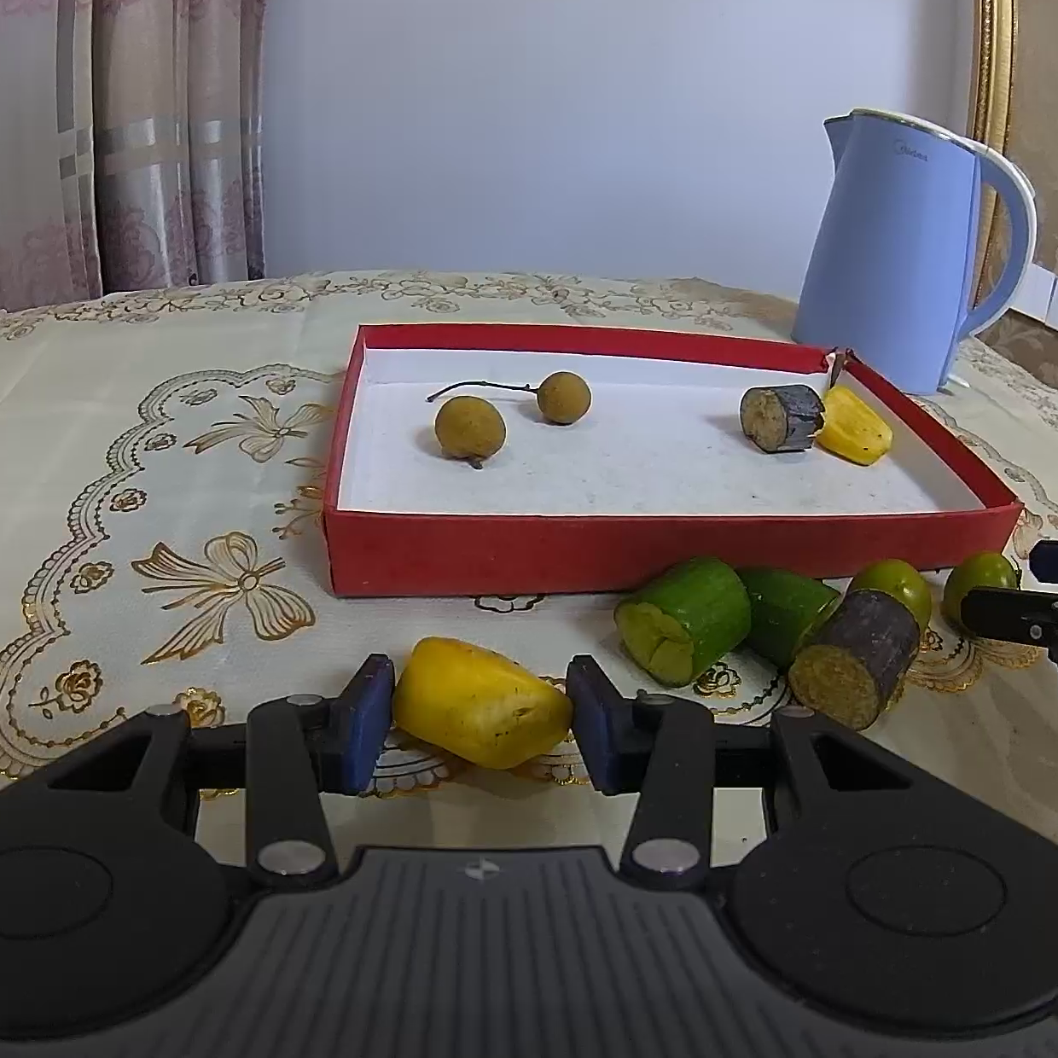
In a mirrored copy of this image, which would be further left, the light blue kettle or the larger yellow fruit located at (459,697)?
The light blue kettle
Would `dist(the larger yellow fruit located at (459,697)) > dist(the light blue kettle)` evaluate to true, with dist measured from the camera?
No
If a wiper moved rightward across the whole photo, which would it pass later, the larger yellow fruit located at (459,697) or the light blue kettle?
The light blue kettle
After turning the picture upside down, would the larger yellow fruit located at (459,697) end up nearer the top edge than the light blue kettle?
Yes
Suppose the gripper picks items starting from the bottom of the frame and working up. Which of the larger yellow fruit located at (459,697) or the light blue kettle does it pick second?
The light blue kettle
Does the light blue kettle fail to be farther from the camera than the larger yellow fruit located at (459,697)?
No
